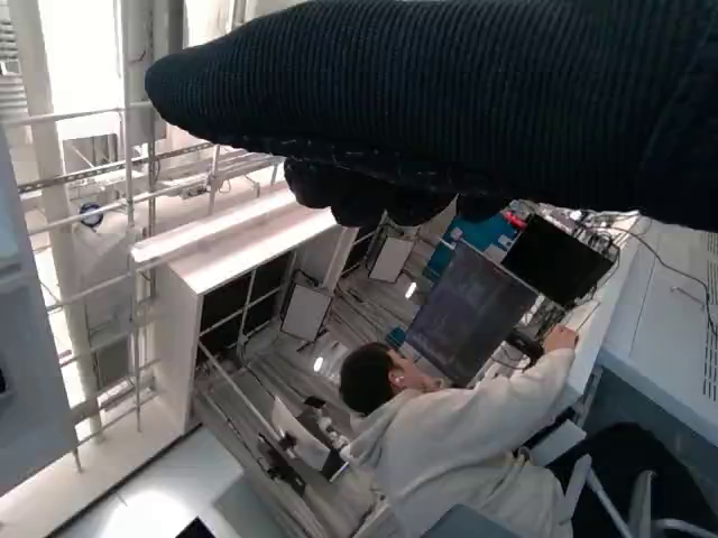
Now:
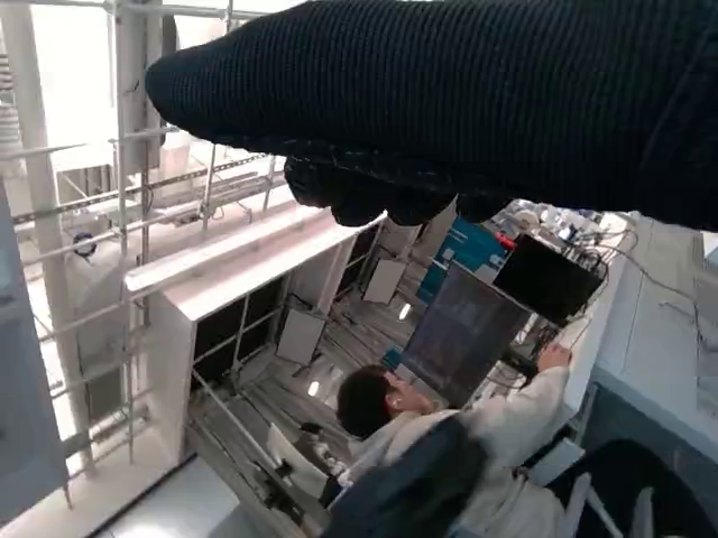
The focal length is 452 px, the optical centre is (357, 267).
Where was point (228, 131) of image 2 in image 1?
on the gripper
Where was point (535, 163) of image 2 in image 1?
on the gripper
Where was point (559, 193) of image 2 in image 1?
on the gripper
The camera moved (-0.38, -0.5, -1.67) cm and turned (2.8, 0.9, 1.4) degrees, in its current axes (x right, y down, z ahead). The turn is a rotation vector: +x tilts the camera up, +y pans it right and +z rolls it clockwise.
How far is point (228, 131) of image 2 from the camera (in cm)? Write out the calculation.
Same point in image 1: it moves with the camera, so can't triangulate
Depth by eye ~ 7.8 cm
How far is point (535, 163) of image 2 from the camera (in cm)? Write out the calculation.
Same point in image 1: it moves with the camera, so can't triangulate
Depth by eye ~ 5.7 cm
